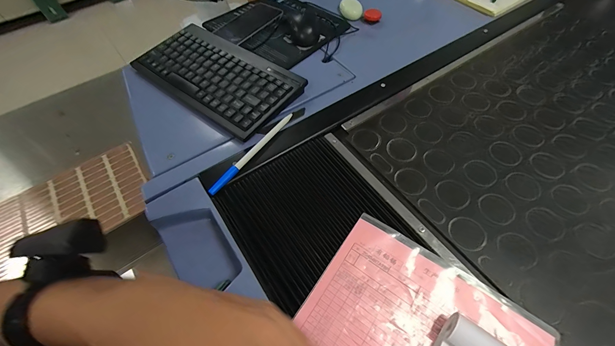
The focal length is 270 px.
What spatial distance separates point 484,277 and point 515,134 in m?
0.232

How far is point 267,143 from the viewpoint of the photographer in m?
0.399

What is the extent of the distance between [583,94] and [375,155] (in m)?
0.372

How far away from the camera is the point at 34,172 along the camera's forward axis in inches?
41.32

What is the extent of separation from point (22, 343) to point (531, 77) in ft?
2.359

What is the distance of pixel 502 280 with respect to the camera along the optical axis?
29.3cm

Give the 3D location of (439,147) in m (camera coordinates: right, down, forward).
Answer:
(0.189, -0.036, 0.393)

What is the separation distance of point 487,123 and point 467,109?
37 mm

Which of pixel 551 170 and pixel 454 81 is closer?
pixel 551 170

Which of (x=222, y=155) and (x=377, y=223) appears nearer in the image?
(x=377, y=223)

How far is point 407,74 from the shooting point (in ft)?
1.584

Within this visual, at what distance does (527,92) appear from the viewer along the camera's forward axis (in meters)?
0.452

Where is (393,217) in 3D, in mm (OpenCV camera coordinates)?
(104, 54, 333)

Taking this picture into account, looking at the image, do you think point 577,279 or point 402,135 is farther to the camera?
point 402,135

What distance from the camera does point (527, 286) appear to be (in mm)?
289

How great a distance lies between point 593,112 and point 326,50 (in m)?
0.446

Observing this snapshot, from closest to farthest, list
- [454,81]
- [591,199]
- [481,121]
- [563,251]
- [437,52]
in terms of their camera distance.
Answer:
[563,251], [591,199], [481,121], [454,81], [437,52]

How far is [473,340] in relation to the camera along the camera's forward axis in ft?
0.780

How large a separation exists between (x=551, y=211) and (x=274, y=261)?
13.50 inches

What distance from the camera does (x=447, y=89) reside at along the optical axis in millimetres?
458

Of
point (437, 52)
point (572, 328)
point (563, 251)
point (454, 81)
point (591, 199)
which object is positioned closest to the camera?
point (572, 328)

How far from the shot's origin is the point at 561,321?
10.59 inches

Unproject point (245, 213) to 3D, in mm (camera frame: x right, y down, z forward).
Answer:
(-78, 52, 346)
